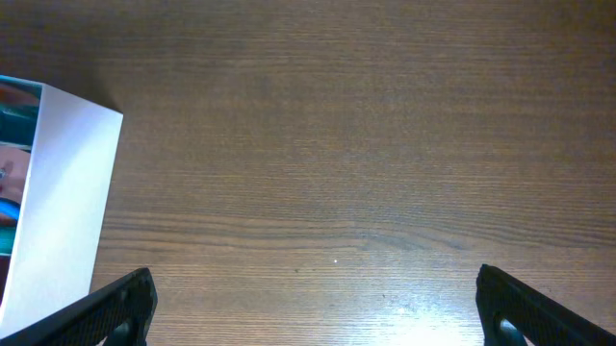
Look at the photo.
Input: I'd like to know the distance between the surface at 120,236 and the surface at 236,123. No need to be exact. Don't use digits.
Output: Six inches
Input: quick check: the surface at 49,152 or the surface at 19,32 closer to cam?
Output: The surface at 49,152
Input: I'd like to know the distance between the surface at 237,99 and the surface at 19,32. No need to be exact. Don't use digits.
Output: Nine inches
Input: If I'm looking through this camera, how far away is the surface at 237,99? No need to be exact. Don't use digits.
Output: Twelve inches
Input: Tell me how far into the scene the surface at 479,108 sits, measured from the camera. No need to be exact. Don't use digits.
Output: Twelve inches
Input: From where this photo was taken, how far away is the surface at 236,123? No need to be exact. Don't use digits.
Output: Twelve inches
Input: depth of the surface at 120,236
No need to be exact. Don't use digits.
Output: Twelve inches
